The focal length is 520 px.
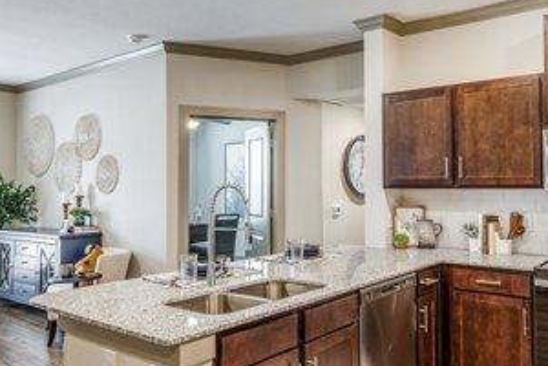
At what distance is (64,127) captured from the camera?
6.67 m

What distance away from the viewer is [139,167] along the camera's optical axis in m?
5.52

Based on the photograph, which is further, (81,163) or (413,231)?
(81,163)

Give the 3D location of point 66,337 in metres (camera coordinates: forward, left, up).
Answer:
(2.43, 0.91, -0.68)

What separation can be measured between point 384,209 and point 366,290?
1.55 meters

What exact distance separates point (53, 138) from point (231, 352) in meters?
5.59

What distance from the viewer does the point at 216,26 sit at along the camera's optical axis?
15.0ft

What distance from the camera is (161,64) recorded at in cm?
521

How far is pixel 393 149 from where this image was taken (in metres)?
4.10

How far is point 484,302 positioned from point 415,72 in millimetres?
2015

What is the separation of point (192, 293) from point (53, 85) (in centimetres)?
523

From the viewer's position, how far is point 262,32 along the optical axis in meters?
4.71

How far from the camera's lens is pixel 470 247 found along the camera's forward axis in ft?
12.9

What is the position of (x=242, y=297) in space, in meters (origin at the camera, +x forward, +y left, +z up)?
(2.67, 0.15, -0.58)

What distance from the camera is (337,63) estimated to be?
514 centimetres

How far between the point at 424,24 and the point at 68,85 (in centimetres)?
447

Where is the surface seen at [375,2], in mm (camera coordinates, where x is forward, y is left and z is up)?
(3869, -791, 1390)

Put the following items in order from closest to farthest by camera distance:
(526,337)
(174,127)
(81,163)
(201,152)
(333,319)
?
(333,319) → (526,337) → (174,127) → (81,163) → (201,152)

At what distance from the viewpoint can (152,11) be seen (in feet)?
13.9

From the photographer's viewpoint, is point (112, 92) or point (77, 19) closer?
point (77, 19)

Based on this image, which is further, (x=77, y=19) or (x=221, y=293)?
(x=77, y=19)

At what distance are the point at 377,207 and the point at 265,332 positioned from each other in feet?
7.51

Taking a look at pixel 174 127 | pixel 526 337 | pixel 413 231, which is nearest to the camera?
pixel 526 337
